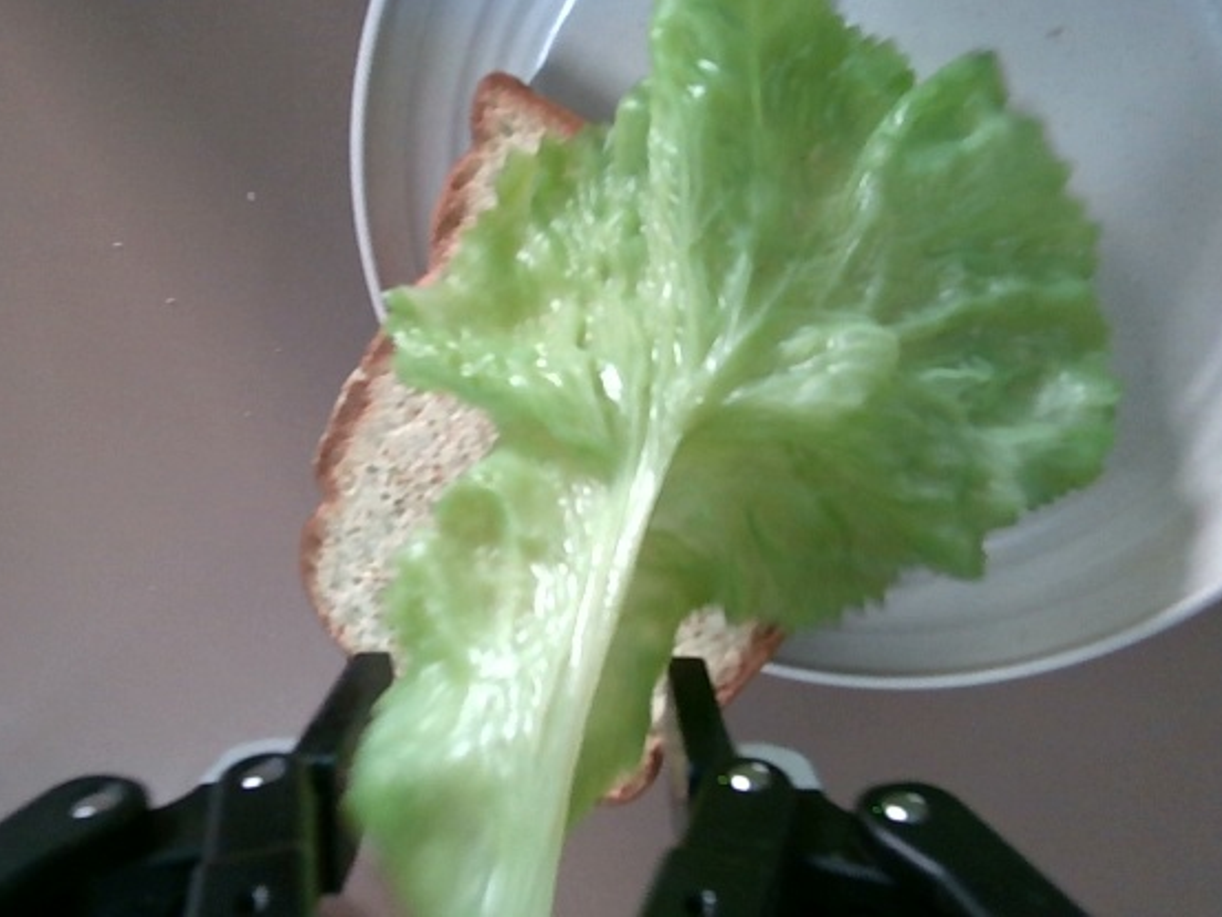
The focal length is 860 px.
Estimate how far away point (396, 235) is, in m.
0.20
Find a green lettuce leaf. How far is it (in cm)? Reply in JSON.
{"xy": [772, 325], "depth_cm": 14.9}
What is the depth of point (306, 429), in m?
0.28
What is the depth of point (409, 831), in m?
0.14
